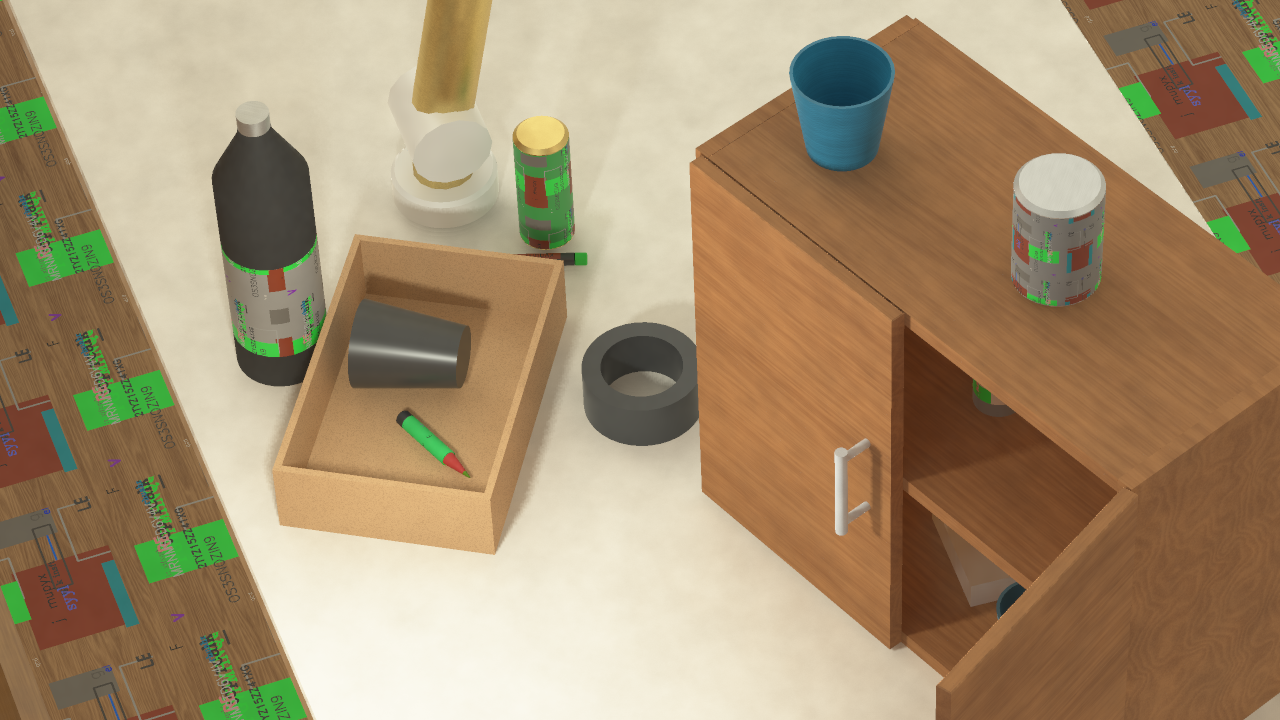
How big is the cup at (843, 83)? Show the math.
Real size ≈ 11.1 cm
Endpoints: (833, 37), (863, 166)
Size in pixels = √((863 - 833)² + (166 - 37)²) = 132 px
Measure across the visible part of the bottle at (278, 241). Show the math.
Real size ≈ 8.7 cm
Endpoints: (221, 249), (316, 237)
Size in pixels = √((316 - 221)² + (249 - 237)²) = 96 px
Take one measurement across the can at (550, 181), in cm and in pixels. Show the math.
Real size ≈ 5.2 cm
Endpoints: (516, 184), (571, 180)
Size in pixels = √((571 - 516)² + (184 - 180)²) = 55 px
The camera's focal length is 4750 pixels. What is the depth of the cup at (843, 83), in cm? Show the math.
Depth = focal length · real size / size in pixels = 4750 · 11.1 / 132 = 399.4 cm
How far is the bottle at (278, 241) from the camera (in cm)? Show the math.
Depth = focal length · real size / size in pixels = 4750 · 8.7 / 96 = 430.5 cm
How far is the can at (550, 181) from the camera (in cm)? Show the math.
Depth = focal length · real size / size in pixels = 4750 · 5.2 / 55 = 449.1 cm
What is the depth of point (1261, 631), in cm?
402.9
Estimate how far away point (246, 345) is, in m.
4.386
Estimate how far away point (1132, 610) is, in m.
3.845
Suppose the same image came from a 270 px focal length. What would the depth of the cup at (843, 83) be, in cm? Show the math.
Depth = focal length · real size / size in pixels = 270 · 11.1 / 132 = 22.7 cm
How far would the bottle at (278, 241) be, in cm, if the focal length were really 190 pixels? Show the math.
Depth = focal length · real size / size in pixels = 190 · 8.7 / 96 = 17.2 cm
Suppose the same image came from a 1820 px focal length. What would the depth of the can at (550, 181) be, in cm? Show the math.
Depth = focal length · real size / size in pixels = 1820 · 5.2 / 55 = 172.1 cm
